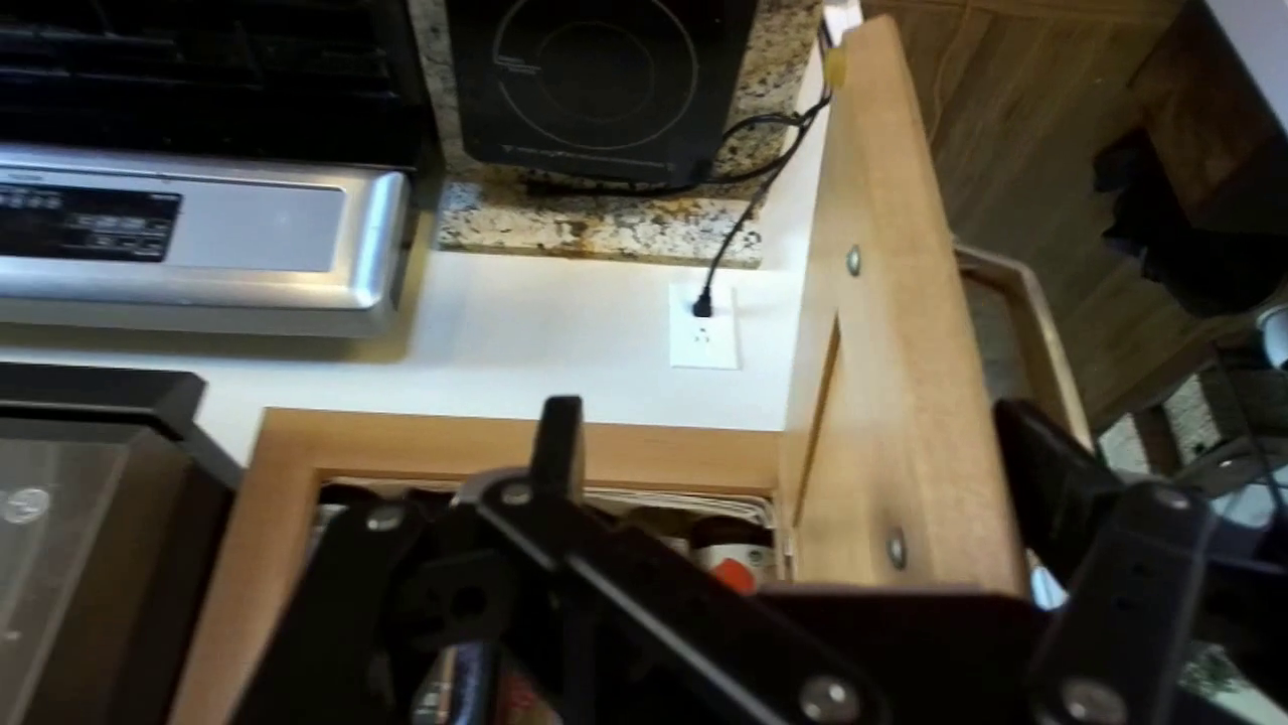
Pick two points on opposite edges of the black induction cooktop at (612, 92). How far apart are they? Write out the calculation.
True size ≈ 28.9 cm
Endpoints: (459, 92), (733, 92)
Size in the image = 733 − 459 = 274 px
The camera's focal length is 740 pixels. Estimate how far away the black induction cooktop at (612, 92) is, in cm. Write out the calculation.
Depth = focal length × true size ÷ size in the image = 740 × 28.9 ÷ 274 = 78.1 cm
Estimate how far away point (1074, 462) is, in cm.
12.9
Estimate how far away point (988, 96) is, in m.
2.040
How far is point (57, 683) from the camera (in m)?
0.326
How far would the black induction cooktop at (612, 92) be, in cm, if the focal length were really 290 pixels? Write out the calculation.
Depth = focal length × true size ÷ size in the image = 290 × 28.9 ÷ 274 = 30.6 cm
